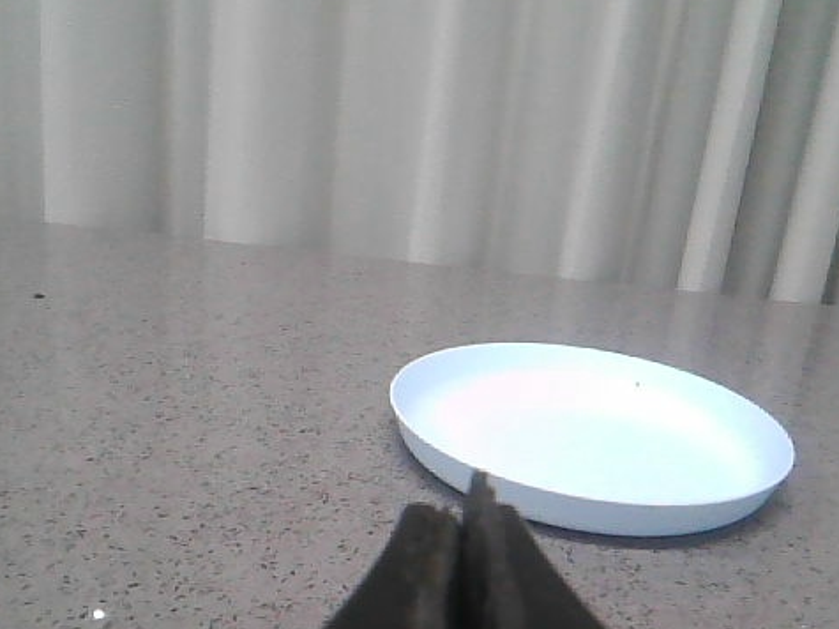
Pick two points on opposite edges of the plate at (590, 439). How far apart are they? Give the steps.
Physical span: about 17.3 cm
Edges: (393, 407), (788, 473)
Span in pixels = sqrt((788 - 393)^2 + (473 - 407)^2) = 400 px
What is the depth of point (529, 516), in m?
0.336
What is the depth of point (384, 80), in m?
0.710
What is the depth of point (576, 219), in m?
0.737
